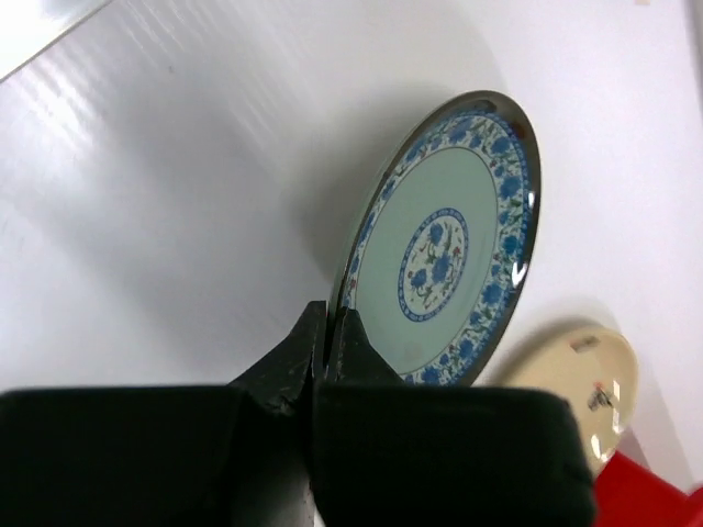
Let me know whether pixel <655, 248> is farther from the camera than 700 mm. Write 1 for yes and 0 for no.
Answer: 0
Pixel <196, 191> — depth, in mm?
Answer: The camera is 176 mm from pixel <196, 191>.
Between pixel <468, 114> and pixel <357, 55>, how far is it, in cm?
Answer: Roughly 5.6 cm.
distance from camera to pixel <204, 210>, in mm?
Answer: It's roughly 180 mm from the lens.
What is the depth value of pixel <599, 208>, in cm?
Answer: I'd estimate 28.0 cm.
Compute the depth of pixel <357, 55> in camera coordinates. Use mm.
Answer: About 187 mm.
